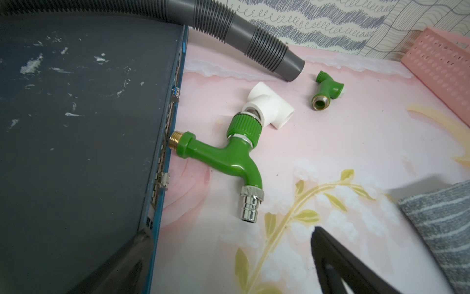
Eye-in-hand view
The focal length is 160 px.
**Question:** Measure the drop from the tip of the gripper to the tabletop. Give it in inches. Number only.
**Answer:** 2.5

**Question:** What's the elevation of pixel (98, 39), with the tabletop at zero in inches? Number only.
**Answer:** 1.7

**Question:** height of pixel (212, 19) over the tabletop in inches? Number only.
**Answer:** 2.5

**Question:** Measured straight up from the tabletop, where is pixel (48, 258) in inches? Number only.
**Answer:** 1.6

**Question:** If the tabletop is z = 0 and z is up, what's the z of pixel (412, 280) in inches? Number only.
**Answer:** 0.0

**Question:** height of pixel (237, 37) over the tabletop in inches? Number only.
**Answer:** 2.0

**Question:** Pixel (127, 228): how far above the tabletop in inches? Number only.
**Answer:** 1.6

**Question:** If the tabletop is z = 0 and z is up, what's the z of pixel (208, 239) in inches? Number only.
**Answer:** 0.0

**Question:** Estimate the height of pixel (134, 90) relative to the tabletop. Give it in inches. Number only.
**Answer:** 1.7

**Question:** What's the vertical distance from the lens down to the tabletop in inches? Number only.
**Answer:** 6.6

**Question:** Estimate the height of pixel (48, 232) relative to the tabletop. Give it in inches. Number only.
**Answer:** 1.6

